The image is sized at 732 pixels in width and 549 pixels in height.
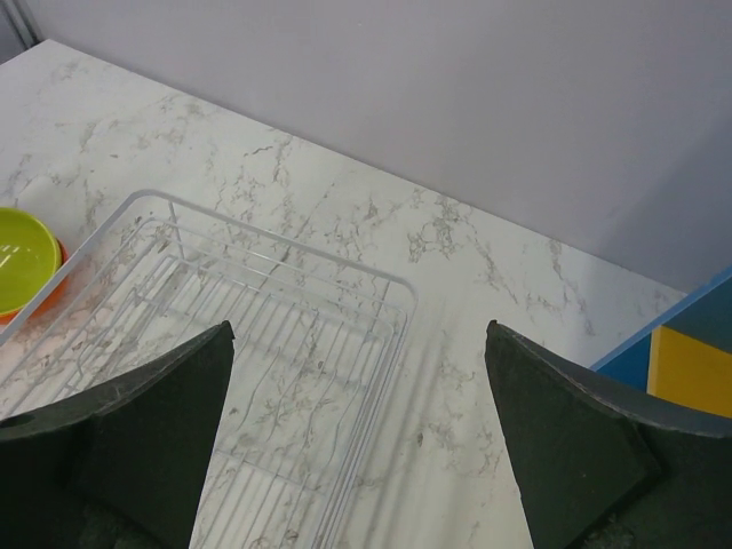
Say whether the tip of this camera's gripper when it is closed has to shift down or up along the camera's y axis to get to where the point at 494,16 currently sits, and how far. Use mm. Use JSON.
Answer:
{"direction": "up", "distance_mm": 286}

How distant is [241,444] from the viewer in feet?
1.430

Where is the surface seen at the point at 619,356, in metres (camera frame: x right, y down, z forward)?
(0.260, 0.082, 0.451)

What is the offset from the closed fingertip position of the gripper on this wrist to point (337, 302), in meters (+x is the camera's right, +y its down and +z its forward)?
(-0.029, 0.011, 0.385)

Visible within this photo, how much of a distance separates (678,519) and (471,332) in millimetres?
481

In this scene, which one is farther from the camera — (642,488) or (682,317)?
(682,317)

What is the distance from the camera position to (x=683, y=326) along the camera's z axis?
38.4 centimetres

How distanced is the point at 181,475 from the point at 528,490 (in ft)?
0.286

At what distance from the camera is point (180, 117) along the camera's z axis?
2.261ft

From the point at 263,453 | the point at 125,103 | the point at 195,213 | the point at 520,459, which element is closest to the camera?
the point at 520,459

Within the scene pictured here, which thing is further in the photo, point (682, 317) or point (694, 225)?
point (694, 225)

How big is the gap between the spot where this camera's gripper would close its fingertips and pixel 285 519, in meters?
0.332

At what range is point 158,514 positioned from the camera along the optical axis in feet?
0.317

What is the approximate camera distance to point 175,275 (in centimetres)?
53.4

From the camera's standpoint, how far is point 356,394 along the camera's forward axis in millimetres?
477

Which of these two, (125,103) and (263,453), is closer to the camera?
(263,453)

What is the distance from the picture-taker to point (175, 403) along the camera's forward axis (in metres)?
0.106

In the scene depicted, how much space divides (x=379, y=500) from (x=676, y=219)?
1.552ft

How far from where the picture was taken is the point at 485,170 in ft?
1.966

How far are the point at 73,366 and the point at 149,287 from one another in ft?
0.369

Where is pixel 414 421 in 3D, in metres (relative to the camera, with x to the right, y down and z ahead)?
(0.053, 0.153, 0.467)

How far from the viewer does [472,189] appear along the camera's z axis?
0.630 metres

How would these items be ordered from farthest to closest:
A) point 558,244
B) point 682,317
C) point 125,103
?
point 125,103 → point 558,244 → point 682,317

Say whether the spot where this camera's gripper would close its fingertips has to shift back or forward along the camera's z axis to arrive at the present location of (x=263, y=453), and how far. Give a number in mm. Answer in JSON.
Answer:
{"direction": "forward", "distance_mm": 285}

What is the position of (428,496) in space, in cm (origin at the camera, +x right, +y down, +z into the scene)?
(6.2, 21.3, 42.8)

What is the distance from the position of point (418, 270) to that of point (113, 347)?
0.362m

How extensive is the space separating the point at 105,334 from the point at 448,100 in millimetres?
479
